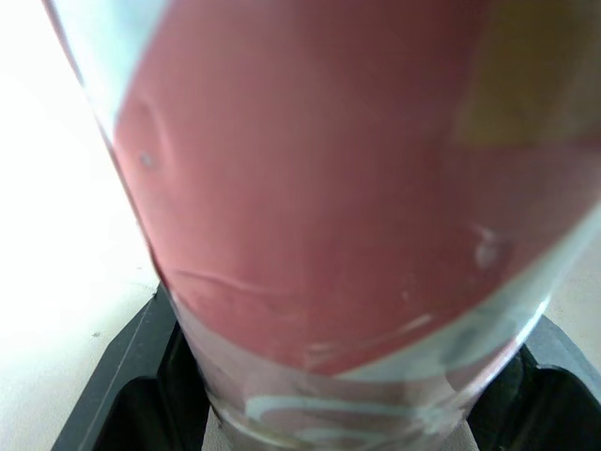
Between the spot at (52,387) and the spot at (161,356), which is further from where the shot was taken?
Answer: spot at (52,387)
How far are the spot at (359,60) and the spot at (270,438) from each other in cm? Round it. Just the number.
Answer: 6
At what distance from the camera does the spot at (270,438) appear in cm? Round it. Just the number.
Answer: 6
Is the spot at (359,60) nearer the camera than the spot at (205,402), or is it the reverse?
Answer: spot at (359,60)
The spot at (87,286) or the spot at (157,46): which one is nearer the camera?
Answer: spot at (157,46)
